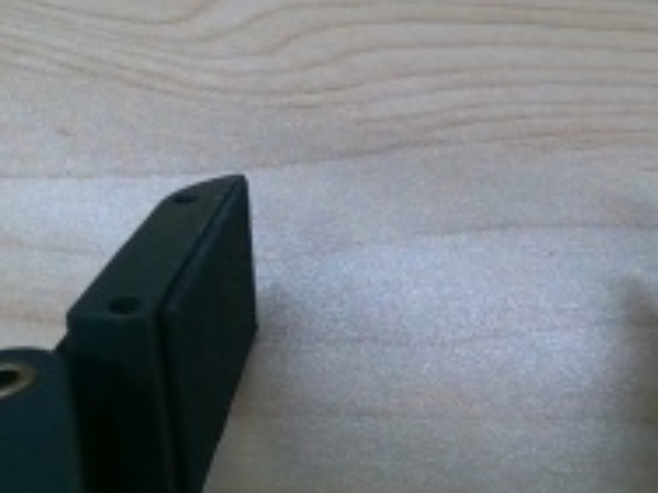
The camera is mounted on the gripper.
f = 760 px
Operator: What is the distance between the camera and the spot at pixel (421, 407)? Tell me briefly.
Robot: Depth: 0.102 metres.
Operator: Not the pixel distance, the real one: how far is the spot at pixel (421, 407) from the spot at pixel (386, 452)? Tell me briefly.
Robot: Close to 0.008 metres.
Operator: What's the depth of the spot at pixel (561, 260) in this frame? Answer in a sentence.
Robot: It's about 0.109 metres away.
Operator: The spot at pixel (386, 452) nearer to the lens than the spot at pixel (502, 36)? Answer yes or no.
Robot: yes
